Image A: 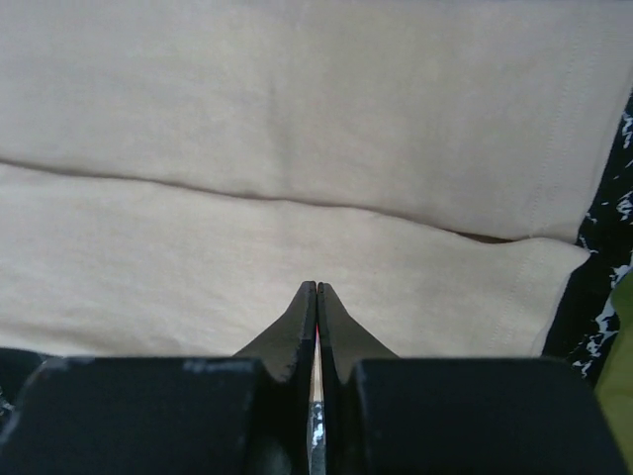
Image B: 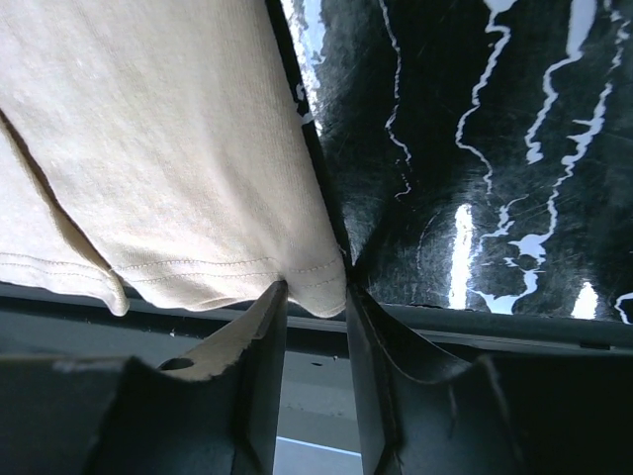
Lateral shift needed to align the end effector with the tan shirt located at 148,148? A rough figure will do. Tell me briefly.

Something like 5cm to the left.

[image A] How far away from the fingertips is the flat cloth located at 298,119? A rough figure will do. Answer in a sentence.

That's about 9cm.

